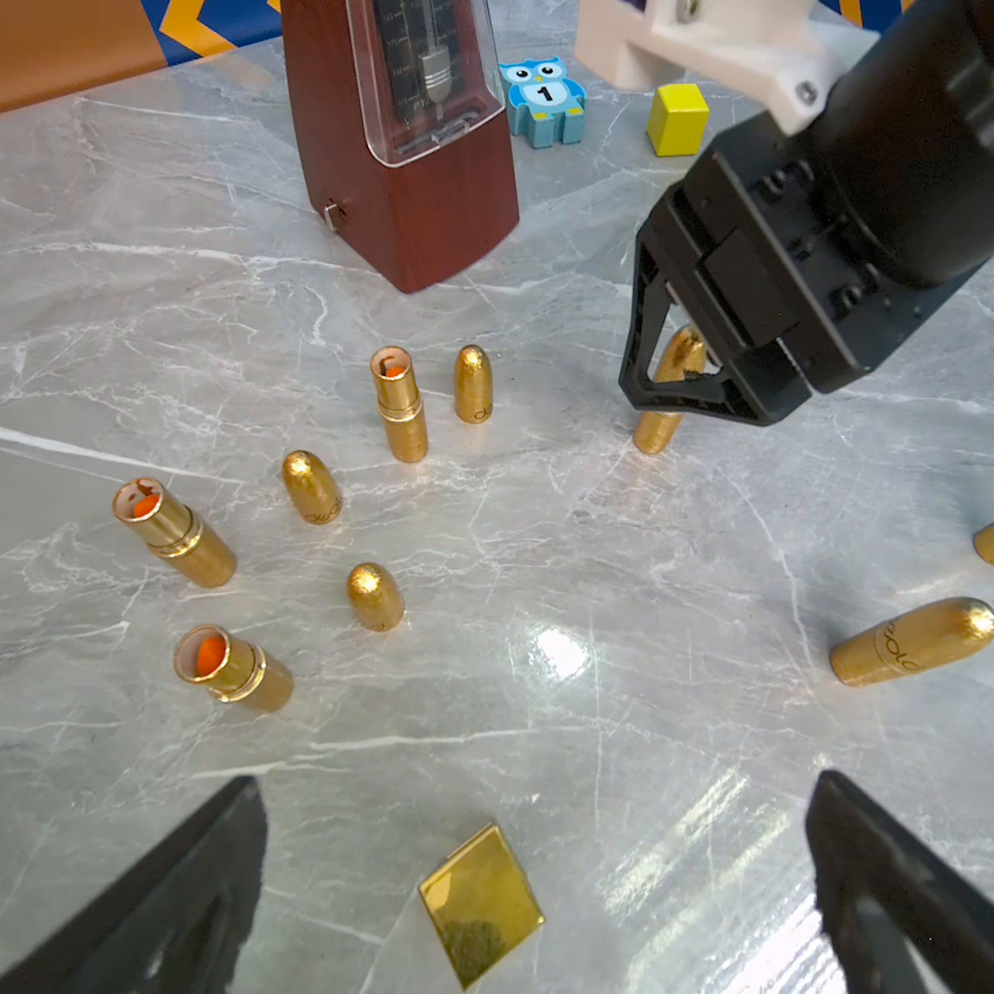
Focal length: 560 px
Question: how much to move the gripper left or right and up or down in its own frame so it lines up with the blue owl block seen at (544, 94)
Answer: Go 0.3 centimetres right and 13.9 centimetres up.

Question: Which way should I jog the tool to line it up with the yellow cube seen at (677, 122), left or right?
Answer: It's right for the yellow cube seen at (677, 122).

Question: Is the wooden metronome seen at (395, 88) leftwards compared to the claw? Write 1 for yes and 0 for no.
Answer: 1

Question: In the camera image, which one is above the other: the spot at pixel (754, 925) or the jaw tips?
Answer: The jaw tips appear above the spot at pixel (754, 925) in the camera image.

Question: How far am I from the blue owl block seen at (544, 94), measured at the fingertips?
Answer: Approximately 41.8 centimetres.

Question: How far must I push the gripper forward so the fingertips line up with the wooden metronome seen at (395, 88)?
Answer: 23.8 centimetres forward.

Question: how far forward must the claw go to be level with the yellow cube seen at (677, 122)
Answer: Estimated 37.2 centimetres.

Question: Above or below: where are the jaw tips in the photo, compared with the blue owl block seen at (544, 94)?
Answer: The jaw tips appear below the blue owl block seen at (544, 94) in the photo.

